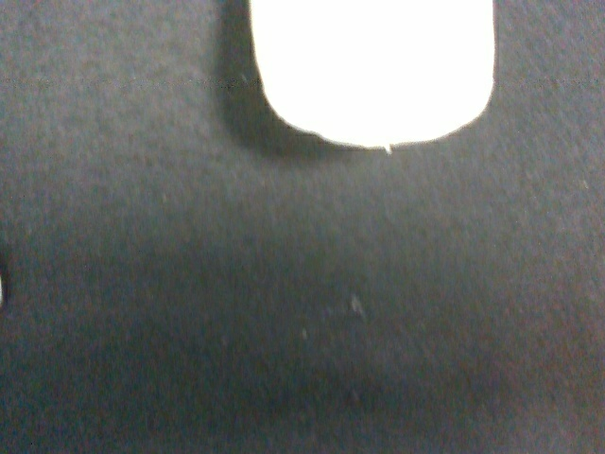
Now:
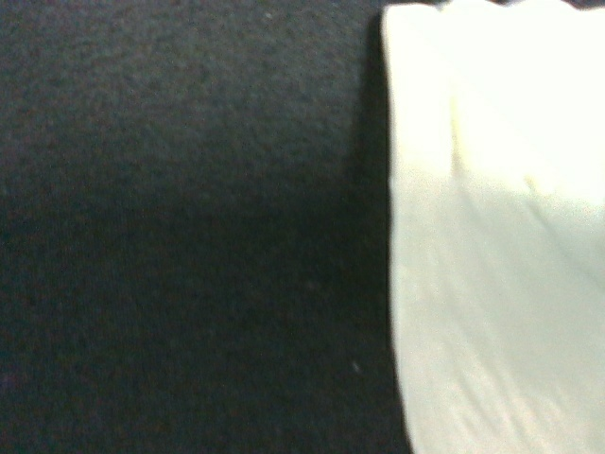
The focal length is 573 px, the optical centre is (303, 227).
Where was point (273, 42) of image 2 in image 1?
out of view
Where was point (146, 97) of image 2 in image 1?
out of view
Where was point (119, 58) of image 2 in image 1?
out of view
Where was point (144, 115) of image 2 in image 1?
out of view
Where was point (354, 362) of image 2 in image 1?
[244, 81]
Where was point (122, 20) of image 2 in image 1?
out of view
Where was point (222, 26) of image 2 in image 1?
out of view
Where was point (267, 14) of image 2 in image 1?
out of view
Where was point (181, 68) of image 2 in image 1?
out of view
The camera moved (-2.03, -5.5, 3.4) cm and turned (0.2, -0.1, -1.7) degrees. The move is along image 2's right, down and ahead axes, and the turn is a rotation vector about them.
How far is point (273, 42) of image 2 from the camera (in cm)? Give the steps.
Match in image 1: out of view, so can't triangulate
Depth by eye ≈ 9.5 cm
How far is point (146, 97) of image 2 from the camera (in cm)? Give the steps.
Match in image 1: out of view, so can't triangulate
Depth by eye ≈ 9.6 cm
